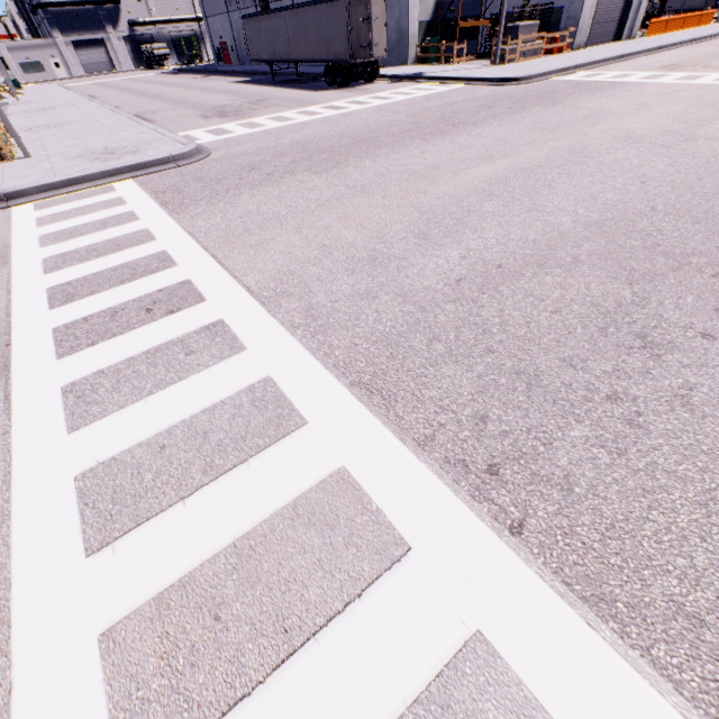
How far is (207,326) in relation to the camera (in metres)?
4.61

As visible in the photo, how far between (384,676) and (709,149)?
11.9 meters

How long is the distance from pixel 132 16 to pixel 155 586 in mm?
92875

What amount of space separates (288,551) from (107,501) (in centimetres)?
160

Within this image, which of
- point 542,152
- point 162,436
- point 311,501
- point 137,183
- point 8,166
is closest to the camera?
point 311,501

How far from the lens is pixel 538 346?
386 cm

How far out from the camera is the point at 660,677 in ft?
6.28

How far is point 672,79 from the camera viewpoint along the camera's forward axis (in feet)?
50.6

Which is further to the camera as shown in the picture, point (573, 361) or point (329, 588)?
point (573, 361)

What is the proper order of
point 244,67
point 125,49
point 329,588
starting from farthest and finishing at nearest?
point 125,49, point 244,67, point 329,588

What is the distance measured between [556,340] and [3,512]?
17.5 feet

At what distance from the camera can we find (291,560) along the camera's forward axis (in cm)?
248

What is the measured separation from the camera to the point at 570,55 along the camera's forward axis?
76.4ft

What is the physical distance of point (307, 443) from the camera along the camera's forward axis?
3.18 meters

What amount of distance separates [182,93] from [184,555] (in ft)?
114

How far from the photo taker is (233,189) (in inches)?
345

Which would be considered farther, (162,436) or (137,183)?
(137,183)

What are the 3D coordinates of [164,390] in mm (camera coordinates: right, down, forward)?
(-2066, 327, 3811)

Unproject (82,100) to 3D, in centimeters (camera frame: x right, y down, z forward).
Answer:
(-2039, -1907, 2647)

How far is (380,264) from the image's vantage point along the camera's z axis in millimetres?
5453

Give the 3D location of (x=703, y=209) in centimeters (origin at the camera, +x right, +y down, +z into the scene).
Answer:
(573, -249, 598)

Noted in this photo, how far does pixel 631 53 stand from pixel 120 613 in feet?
110

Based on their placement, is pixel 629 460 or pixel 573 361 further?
pixel 573 361
